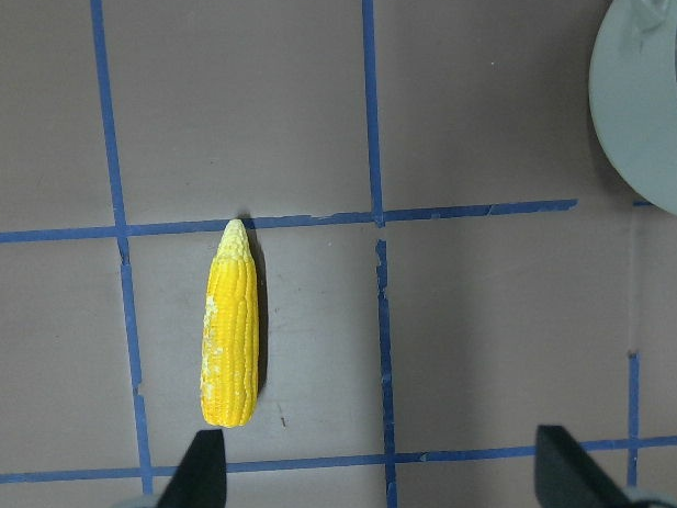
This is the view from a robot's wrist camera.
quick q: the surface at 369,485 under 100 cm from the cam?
Yes
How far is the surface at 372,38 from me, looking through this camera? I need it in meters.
0.454 m
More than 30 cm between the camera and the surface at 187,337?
Yes
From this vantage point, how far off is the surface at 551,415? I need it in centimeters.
49.7 cm
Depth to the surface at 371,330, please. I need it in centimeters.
48.6 cm
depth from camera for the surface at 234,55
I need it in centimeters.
45.5 cm
